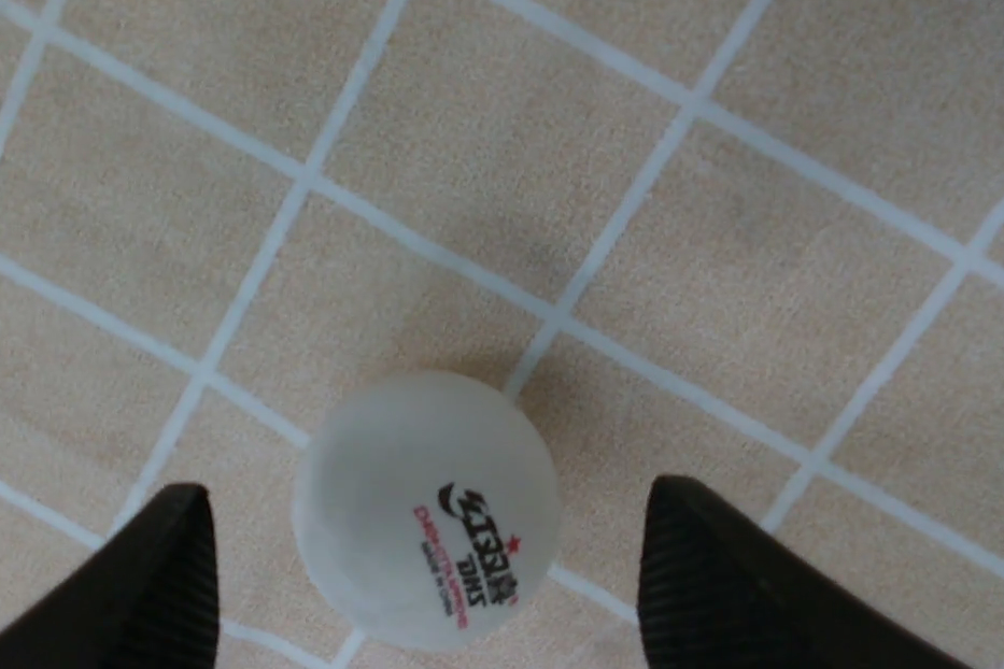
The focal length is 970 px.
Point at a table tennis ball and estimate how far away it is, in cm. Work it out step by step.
Location: (425, 484)
Edge pixels: (341, 405), (511, 614)
Span in the image = sqrt((511 - 341)^2 + (614 - 405)^2) = 269 px
Physical span: about 3.8 cm
Distance = focal length * physical span / span in the image = 970 * 3.8 / 269 = 13.7 cm
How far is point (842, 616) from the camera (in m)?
0.083
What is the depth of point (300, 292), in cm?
16.4
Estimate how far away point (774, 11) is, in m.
0.146
